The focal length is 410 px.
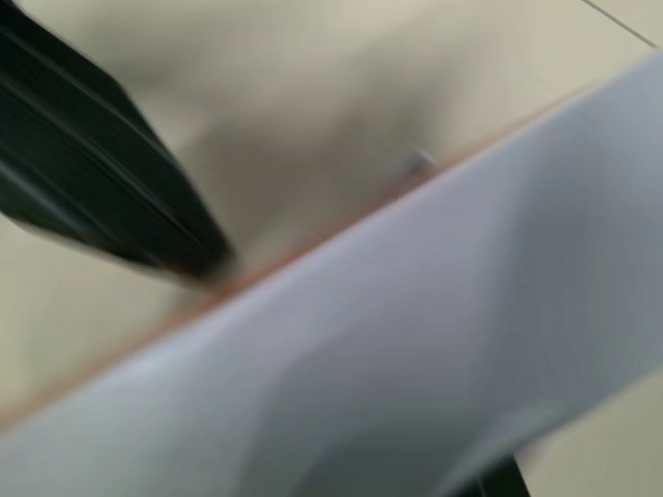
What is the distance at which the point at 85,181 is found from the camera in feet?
0.221

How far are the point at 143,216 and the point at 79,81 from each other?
27 millimetres

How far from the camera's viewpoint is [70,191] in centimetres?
6.7

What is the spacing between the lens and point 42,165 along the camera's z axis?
66 millimetres

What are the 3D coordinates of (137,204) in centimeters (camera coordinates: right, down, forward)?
(-3.2, -0.7, 6.9)

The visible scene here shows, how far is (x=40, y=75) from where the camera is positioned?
6.8 centimetres

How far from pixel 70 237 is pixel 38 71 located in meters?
0.029

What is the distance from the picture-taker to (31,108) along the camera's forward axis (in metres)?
0.066

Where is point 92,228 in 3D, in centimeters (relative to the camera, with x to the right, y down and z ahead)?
(-3.8, -0.3, 6.7)

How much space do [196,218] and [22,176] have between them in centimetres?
2.8

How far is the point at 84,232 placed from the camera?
0.067 metres

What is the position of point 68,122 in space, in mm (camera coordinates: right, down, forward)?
(-43, -21, 68)

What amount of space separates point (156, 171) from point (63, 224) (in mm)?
17

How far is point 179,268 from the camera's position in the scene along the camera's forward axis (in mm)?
71

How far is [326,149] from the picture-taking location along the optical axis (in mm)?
180

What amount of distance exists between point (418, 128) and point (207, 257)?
0.448ft

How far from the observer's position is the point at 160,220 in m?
0.070

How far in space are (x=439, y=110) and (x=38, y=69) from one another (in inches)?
6.16
